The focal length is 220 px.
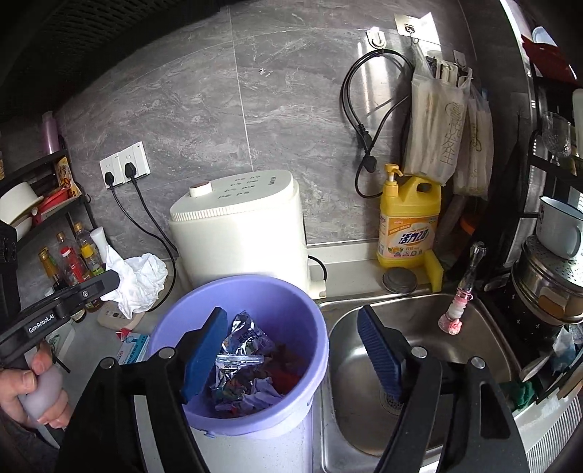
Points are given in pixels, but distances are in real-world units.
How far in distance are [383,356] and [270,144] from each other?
44.3cm

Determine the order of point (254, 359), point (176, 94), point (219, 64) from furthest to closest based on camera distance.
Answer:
1. point (176, 94)
2. point (219, 64)
3. point (254, 359)

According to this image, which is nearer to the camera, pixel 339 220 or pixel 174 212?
pixel 174 212

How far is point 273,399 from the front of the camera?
0.701 feet

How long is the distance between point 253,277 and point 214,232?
0.076 m

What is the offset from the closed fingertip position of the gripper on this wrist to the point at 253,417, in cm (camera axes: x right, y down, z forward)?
(-3.0, 9.0, 0.2)

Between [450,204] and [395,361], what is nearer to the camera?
[395,361]

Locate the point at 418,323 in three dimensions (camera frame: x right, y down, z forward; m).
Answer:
(0.306, 0.178, 0.456)

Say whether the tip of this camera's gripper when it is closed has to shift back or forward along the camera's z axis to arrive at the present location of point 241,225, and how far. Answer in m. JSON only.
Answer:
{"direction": "forward", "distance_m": 0.138}

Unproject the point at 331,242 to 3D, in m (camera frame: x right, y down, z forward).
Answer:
(0.097, -0.017, 0.546)

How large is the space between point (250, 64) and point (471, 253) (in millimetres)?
583

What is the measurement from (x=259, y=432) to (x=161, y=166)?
0.553 metres

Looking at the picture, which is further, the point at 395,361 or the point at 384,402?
the point at 384,402

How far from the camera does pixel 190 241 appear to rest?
0.928 feet

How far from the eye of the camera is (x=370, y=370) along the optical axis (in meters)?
0.433

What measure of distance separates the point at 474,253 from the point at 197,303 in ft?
1.614

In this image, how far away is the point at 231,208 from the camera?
25.9 centimetres

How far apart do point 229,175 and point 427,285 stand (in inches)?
19.97

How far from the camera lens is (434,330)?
44.8 cm

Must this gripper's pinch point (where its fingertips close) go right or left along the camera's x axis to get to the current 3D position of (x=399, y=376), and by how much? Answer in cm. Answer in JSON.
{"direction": "right", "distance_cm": 3.9}

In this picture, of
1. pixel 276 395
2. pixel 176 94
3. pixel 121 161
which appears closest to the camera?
pixel 276 395

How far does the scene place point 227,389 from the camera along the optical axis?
0.221 meters

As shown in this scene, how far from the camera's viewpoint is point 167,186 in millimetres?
472

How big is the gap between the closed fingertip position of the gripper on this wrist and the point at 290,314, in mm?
146

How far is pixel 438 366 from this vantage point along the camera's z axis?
62 mm

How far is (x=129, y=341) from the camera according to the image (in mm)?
362

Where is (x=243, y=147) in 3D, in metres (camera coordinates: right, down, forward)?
(-0.100, -0.216, 0.430)
